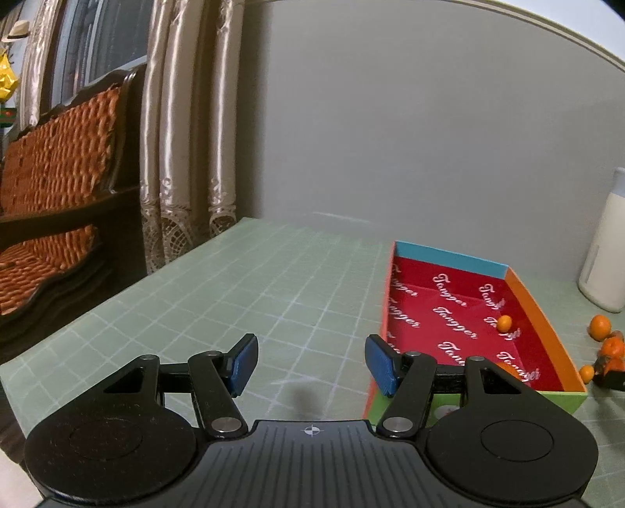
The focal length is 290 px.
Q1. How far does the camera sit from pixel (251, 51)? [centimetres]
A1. 49.1 centimetres

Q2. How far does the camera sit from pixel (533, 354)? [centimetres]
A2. 21.2 centimetres

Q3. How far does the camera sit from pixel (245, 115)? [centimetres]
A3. 55.9 centimetres

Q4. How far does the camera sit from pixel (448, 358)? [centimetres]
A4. 23.8 centimetres

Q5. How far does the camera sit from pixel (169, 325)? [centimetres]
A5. 25.0 centimetres

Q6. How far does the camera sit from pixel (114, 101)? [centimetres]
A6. 48.4 centimetres

